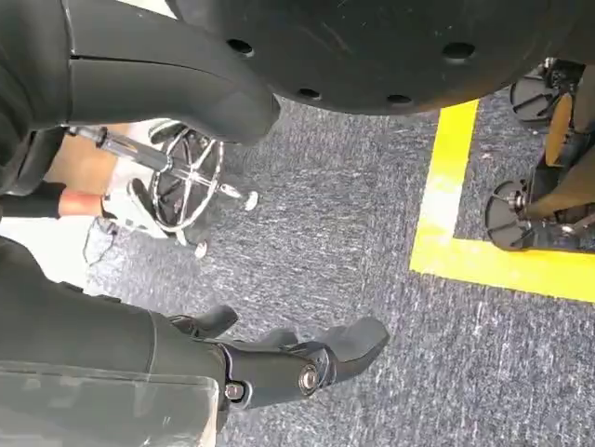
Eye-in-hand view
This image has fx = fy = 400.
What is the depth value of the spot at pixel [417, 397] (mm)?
617mm
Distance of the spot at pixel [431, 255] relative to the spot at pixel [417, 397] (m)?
0.219m
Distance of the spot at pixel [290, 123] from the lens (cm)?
98.1cm
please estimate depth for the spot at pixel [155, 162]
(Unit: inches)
39.2in
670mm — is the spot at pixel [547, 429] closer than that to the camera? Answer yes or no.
yes
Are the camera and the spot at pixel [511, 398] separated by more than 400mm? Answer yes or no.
yes
